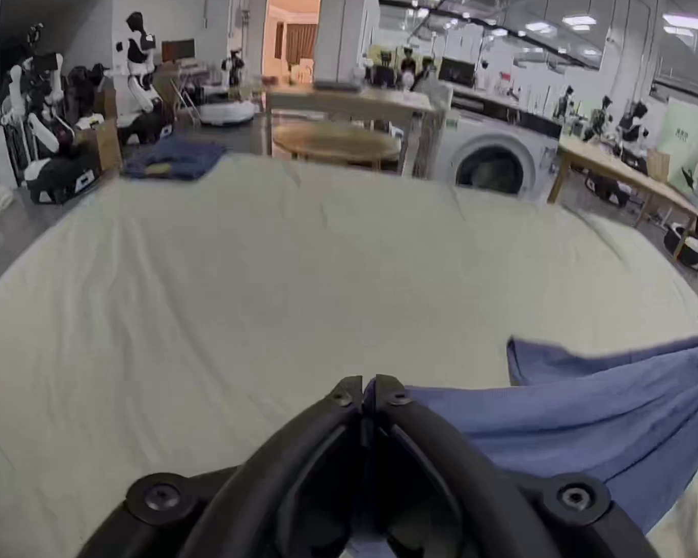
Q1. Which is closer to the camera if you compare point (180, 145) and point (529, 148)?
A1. Point (180, 145)

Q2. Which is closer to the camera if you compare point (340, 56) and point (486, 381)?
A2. Point (486, 381)

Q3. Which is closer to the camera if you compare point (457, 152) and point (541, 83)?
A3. Point (457, 152)

